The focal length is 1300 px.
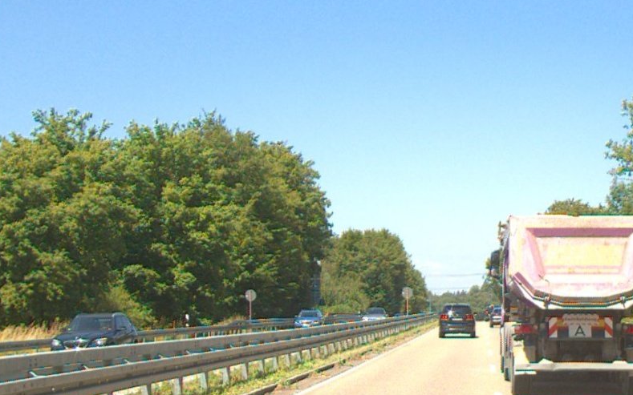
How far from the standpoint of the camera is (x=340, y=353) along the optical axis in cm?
3906

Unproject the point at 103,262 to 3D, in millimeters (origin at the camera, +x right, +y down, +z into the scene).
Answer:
(-9641, 2887, 60745)

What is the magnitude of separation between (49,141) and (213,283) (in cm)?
1247

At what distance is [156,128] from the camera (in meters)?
78.0

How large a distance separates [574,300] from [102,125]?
5501 centimetres

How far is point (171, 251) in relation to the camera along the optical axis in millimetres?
75545

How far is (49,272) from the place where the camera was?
5629 cm

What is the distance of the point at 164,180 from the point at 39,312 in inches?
883

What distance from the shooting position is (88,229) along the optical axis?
60547 mm

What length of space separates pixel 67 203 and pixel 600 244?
43.1 meters

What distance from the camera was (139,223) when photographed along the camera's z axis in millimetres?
72372

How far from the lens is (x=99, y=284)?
232 ft

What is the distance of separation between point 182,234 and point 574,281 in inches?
2392

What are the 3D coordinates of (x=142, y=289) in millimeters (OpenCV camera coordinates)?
(-9530, 4918, 72963)

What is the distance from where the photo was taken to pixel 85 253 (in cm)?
6431

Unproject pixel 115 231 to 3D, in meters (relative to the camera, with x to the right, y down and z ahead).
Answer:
(-9.26, 1.53, 61.85)

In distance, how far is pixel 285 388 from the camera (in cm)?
2507
